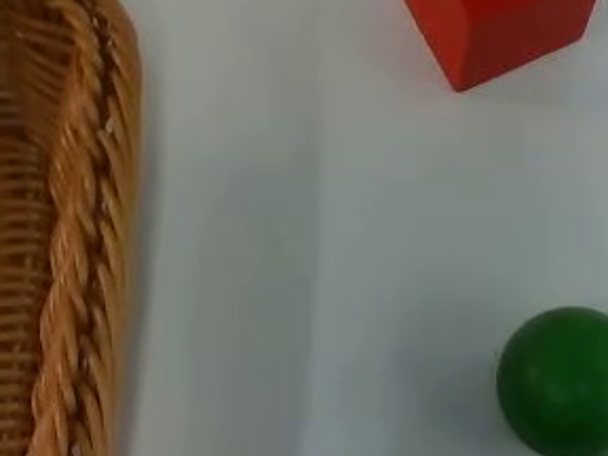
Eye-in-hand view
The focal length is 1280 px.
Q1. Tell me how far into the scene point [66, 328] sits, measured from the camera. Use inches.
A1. 12.9 inches

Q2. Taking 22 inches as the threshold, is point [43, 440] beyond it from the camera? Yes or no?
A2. no

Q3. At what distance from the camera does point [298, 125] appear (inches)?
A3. 16.5 inches

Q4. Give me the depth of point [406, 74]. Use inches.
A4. 16.7 inches

